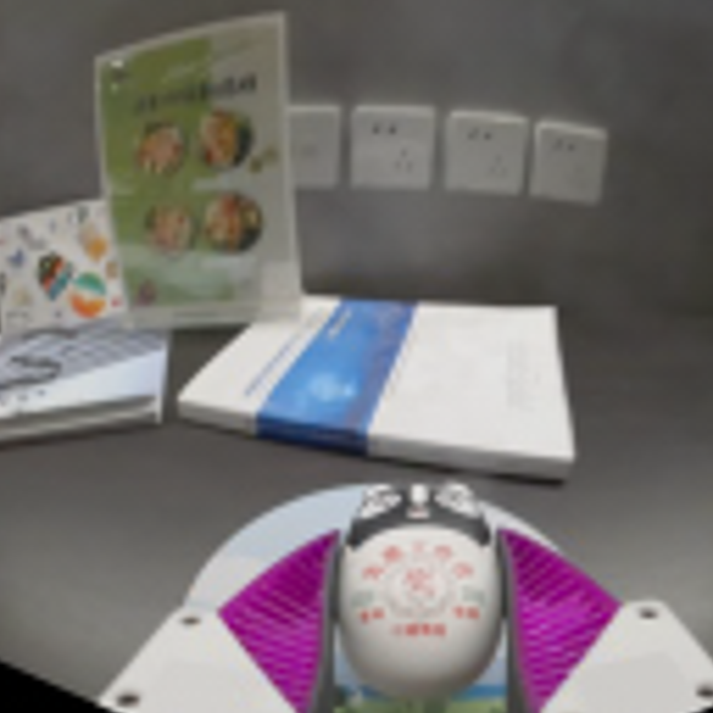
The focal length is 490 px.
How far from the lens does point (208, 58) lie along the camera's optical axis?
387 mm

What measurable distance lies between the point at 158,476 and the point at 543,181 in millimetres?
489

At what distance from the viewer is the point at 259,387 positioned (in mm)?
382

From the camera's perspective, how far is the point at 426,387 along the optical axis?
38.0 centimetres

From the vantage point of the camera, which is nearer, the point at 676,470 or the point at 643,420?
the point at 676,470

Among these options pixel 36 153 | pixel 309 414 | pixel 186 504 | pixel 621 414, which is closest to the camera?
pixel 186 504

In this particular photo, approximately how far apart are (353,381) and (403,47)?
35.8cm

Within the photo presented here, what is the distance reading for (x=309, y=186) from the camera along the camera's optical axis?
51.9 cm

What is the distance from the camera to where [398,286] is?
57.1cm

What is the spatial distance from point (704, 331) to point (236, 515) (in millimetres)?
612

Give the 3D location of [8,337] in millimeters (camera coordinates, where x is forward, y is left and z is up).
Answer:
(495, 444, 22)

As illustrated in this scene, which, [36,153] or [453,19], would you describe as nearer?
[453,19]

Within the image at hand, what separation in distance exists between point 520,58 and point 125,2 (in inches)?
18.68

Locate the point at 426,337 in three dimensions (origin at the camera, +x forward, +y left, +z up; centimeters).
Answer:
(45.5, -6.5, 1.8)

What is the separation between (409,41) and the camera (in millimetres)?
442

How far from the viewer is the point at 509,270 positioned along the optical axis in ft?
1.825

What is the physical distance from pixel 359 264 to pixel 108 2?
475 millimetres

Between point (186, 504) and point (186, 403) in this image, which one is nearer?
point (186, 504)

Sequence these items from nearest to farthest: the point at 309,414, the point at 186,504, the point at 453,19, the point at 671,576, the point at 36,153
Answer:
1. the point at 671,576
2. the point at 186,504
3. the point at 309,414
4. the point at 453,19
5. the point at 36,153

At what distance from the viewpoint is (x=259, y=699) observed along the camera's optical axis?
0.070 meters

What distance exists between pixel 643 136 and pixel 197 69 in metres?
0.506

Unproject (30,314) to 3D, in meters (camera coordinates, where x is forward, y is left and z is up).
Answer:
(0.524, 0.427, 0.051)

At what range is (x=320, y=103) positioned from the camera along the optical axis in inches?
18.76
